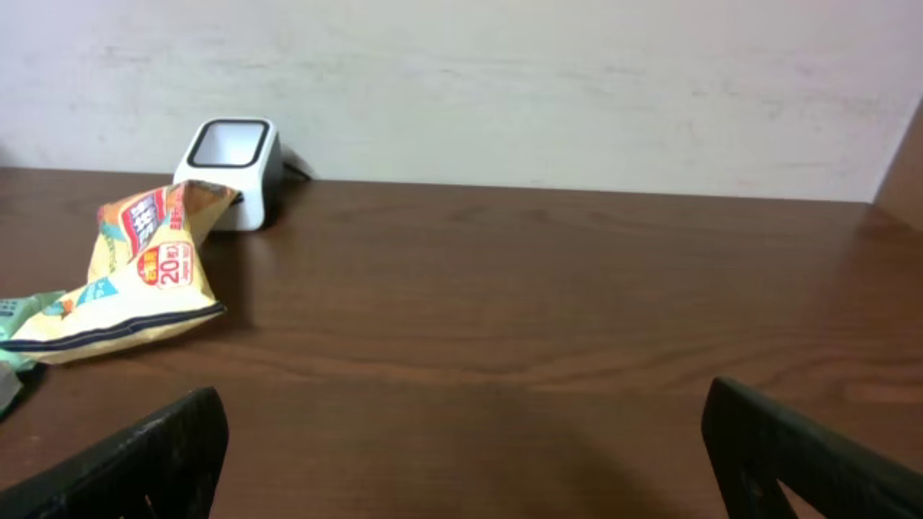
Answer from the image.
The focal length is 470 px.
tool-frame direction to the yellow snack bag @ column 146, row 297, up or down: down
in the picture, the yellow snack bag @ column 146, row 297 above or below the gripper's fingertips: above
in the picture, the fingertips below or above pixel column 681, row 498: above
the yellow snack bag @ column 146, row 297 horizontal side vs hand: left
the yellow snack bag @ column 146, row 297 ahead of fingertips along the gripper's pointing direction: 0.192 metres
